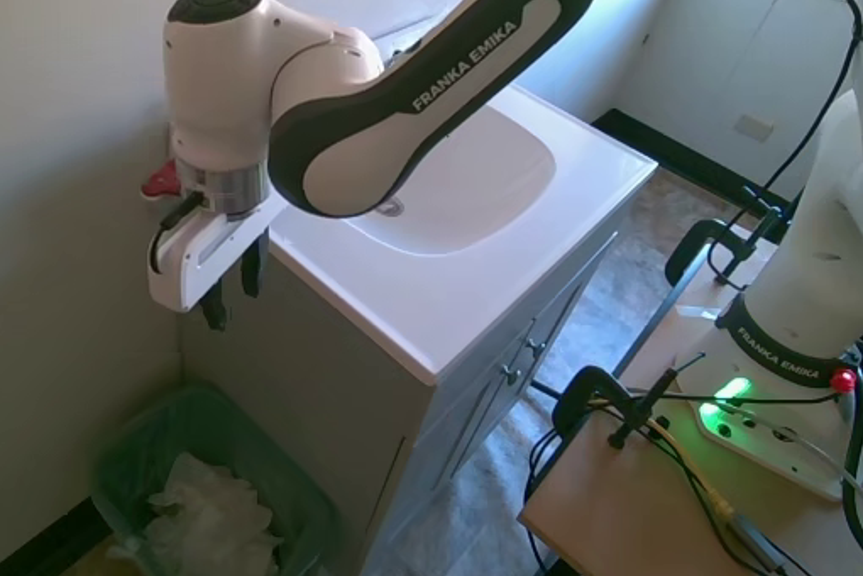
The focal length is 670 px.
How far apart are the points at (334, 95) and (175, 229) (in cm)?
18.8
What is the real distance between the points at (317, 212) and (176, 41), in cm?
16.3
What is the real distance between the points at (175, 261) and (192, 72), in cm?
15.8
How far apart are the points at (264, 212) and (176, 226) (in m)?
0.124
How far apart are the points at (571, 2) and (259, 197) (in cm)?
29.4
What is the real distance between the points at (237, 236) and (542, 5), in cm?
34.0
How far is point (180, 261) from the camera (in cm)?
55.8
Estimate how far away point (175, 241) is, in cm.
55.8
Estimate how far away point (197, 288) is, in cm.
60.0
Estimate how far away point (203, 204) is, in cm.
57.7
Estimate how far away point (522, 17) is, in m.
0.431
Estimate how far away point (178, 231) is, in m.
0.563
